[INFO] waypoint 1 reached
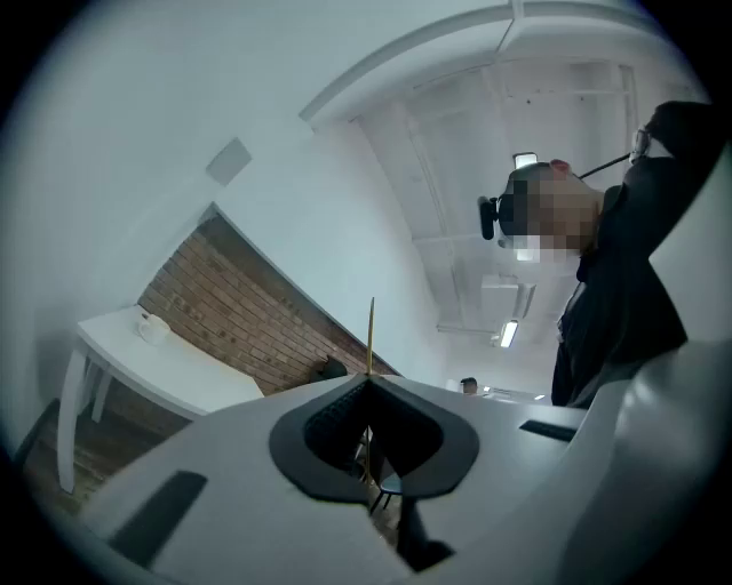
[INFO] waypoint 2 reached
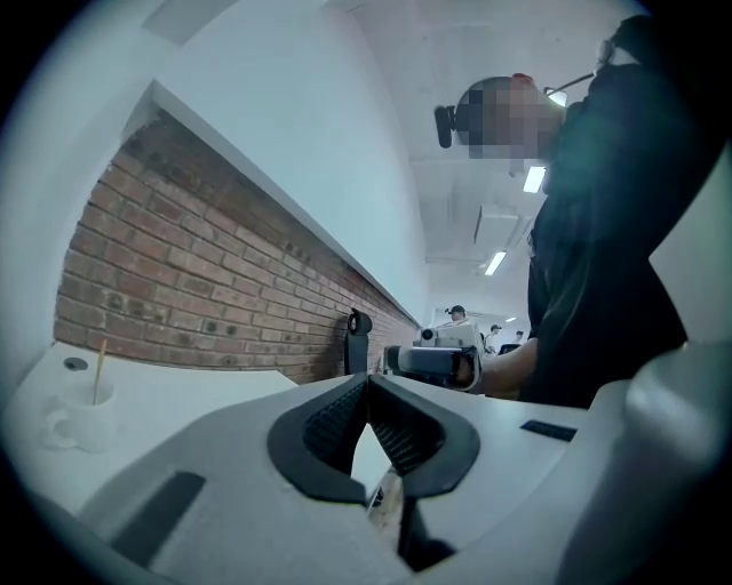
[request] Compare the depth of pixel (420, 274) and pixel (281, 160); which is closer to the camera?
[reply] pixel (281, 160)
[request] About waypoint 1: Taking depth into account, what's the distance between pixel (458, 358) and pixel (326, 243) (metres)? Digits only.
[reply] 4.93
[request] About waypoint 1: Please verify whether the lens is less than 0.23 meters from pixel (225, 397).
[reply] no
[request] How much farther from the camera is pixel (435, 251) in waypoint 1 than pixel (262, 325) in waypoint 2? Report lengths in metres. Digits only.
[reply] 1.86
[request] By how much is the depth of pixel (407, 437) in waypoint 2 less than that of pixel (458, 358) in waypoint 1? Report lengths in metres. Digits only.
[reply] 4.40
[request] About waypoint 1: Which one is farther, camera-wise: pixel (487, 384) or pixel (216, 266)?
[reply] pixel (487, 384)
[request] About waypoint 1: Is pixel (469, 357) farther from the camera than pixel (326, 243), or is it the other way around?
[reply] pixel (469, 357)
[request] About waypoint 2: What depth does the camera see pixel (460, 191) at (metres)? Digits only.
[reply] 2.12
